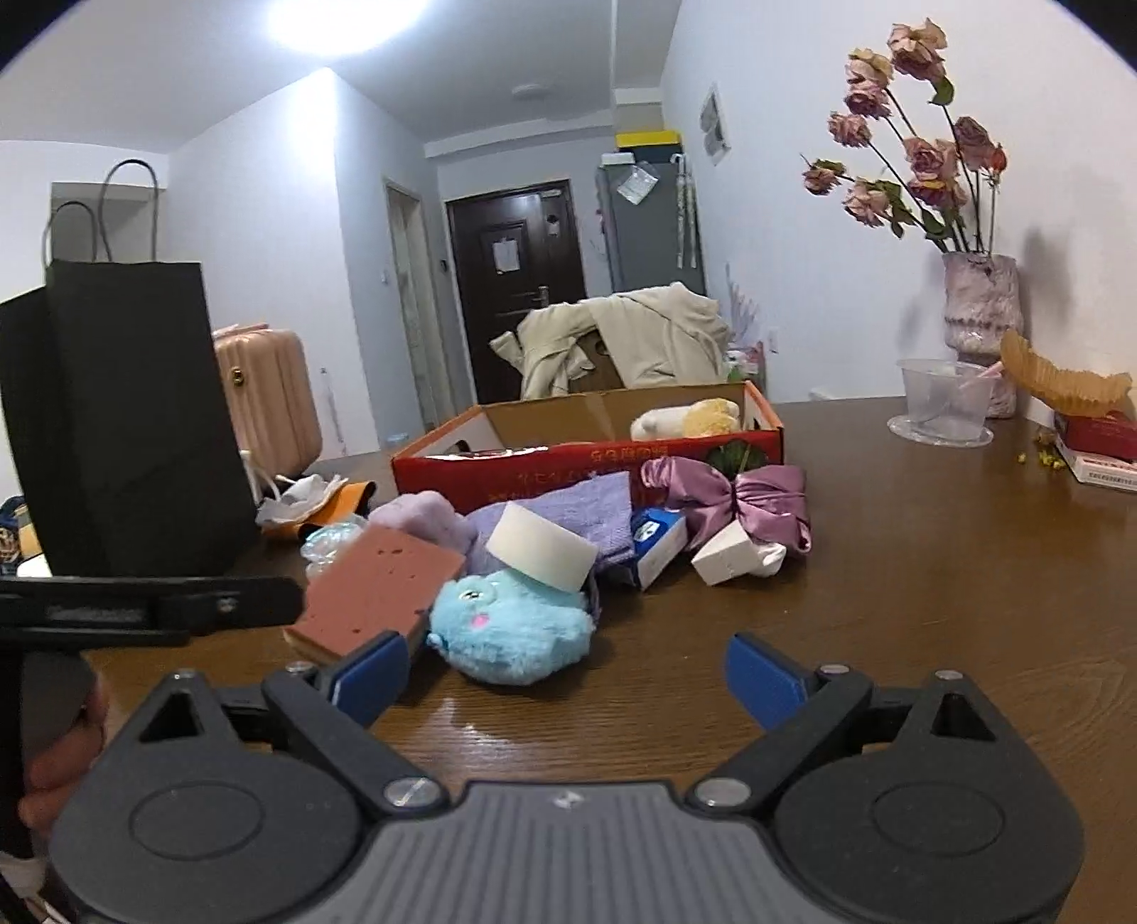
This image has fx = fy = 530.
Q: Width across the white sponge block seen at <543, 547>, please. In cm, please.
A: 3.1 cm
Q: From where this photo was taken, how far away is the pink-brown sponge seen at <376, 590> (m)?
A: 0.285 m
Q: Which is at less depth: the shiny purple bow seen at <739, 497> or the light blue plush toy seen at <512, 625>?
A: the light blue plush toy
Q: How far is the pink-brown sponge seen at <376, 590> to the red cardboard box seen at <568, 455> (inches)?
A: 7.4 in
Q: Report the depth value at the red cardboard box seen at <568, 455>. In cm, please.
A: 41.1 cm
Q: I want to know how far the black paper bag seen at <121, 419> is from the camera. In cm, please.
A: 31.4 cm
